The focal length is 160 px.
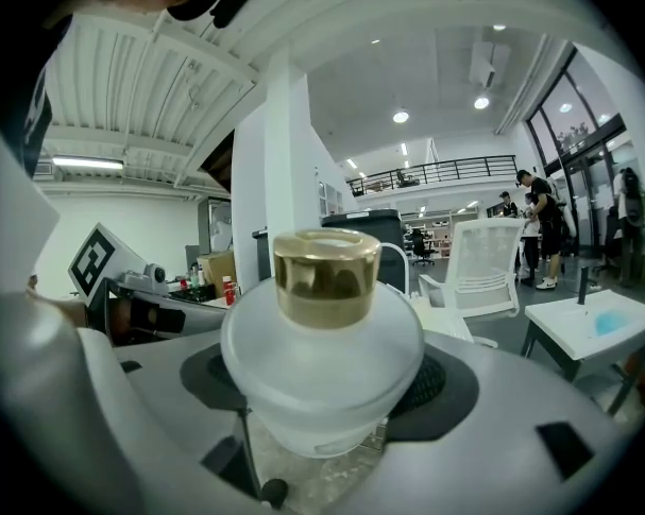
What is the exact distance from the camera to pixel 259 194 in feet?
5.438

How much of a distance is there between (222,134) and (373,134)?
4.838m

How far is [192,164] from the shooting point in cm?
205.2

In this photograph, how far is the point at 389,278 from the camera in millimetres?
918

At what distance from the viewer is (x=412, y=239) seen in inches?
181.64

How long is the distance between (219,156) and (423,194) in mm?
5583

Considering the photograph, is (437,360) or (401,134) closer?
(437,360)

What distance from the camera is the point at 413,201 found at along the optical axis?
4.639 metres

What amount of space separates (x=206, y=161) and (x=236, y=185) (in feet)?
5.305

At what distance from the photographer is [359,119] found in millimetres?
3753

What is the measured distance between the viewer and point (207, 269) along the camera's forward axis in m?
1.439

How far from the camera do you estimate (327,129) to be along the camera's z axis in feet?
13.755

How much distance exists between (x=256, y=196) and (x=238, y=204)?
223 millimetres

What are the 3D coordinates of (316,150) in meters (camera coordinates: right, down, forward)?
(-0.124, -1.922, 2.533)

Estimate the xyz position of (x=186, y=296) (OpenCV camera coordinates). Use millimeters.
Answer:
(-1342, 403, 1305)

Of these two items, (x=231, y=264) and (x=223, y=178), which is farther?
(x=223, y=178)

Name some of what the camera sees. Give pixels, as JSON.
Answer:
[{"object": "gold cap", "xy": [328, 276]}, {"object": "frosted white bottle", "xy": [321, 376]}]

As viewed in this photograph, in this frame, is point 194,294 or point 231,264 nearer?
point 194,294
